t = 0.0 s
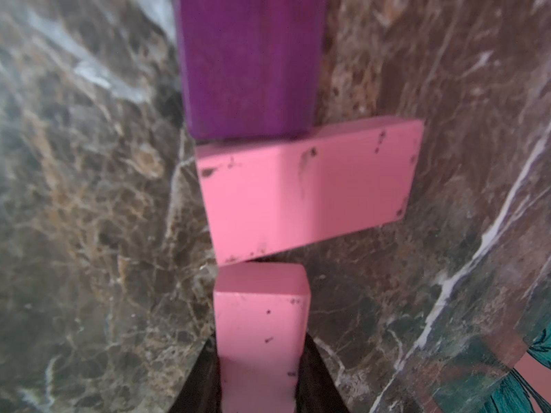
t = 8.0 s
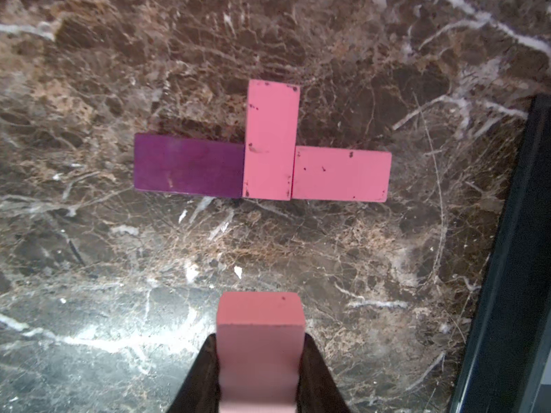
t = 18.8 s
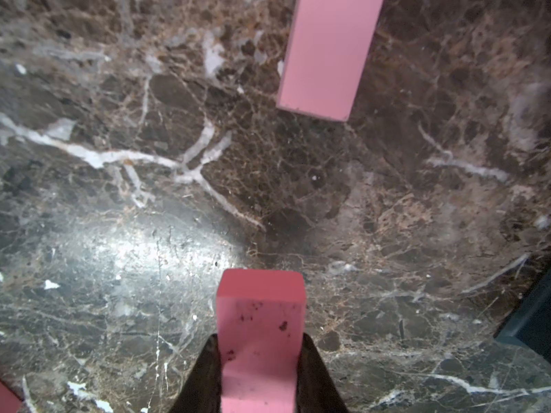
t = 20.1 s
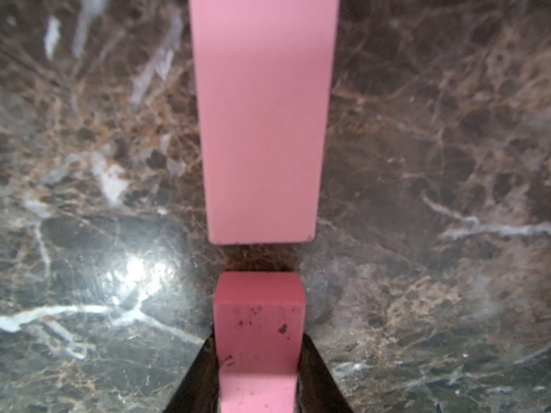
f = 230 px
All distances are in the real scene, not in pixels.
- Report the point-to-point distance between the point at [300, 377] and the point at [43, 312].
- 3.8 inches
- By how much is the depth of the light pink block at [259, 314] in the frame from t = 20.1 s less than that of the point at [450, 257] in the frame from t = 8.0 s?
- 4.5 inches
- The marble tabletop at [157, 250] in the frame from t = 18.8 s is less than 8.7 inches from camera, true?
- Yes
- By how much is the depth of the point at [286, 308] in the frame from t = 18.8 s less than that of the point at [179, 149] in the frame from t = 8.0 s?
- 2.0 inches
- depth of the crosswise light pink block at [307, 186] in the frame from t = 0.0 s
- 2.4 inches
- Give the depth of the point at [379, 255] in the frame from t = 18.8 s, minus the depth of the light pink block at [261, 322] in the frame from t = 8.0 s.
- 2.7 inches
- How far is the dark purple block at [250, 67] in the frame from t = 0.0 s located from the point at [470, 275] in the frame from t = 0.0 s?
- 6.3 inches
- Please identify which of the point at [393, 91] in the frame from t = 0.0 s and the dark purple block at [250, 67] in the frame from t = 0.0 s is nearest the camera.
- The dark purple block at [250, 67] in the frame from t = 0.0 s
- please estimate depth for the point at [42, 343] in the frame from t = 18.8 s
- 5.2 inches
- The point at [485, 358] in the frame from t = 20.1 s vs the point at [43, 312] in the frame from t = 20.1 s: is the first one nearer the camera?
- No
